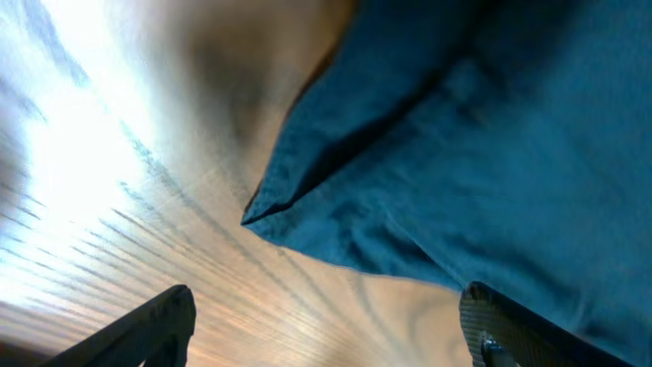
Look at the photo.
Input: Along the tool's pointing axis, how far past the tip is the navy cloth at (458, 174)? Say it as you would aloud.
Output: Three inches.
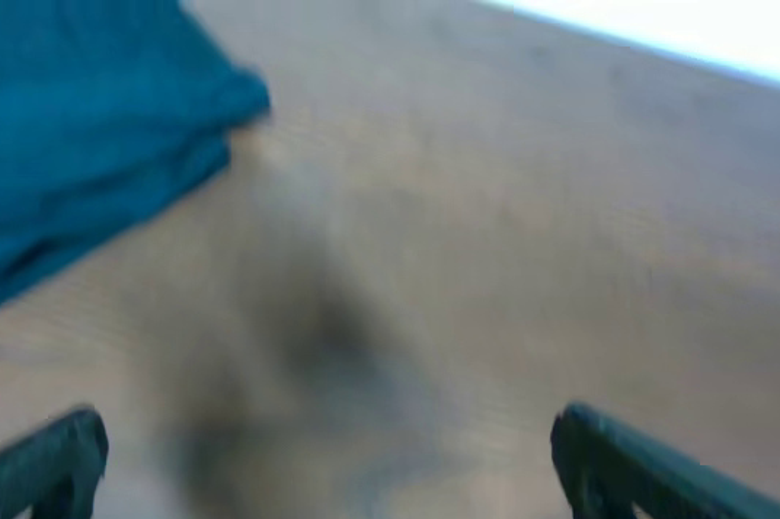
Input: Along the tool's pointing axis, how far past the tip is the navy cloth at (54, 108)? Say it as you would aloud.
Output: Nine inches.
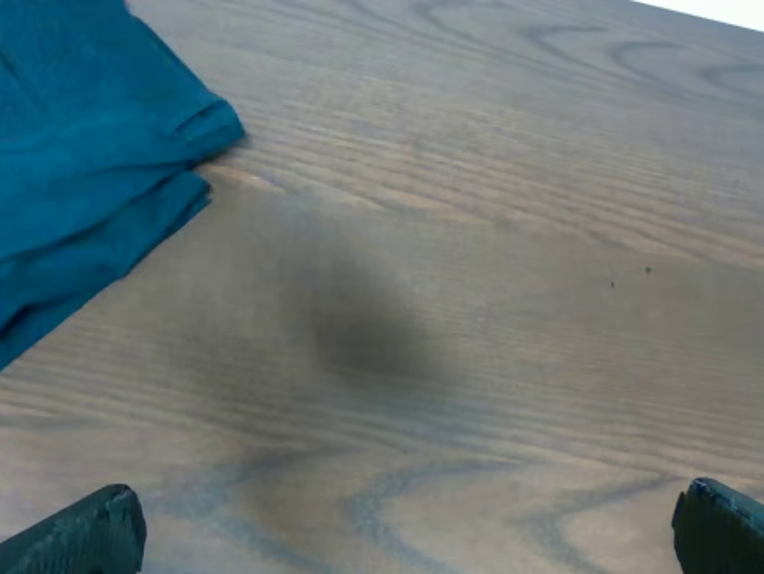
Input: Along the tool's pointing axis, how far past the tip is the navy cloth at (38, 122)? Say it as you would aloud.
Output: Twelve inches.
